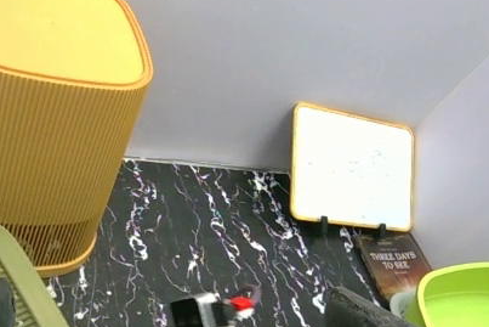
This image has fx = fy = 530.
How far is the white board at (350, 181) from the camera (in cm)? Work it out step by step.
True span: about 20.7 cm
Edges: (346, 223), (358, 117)
Span in the image = sqrt((358 - 346)^2 + (223 - 117)^2) = 107 px
Depth = focal length * true span / span in the image = 530 * 20.7 / 107 = 102.5 cm
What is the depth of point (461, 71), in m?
0.958
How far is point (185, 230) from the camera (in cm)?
84.6
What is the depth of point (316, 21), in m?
0.810
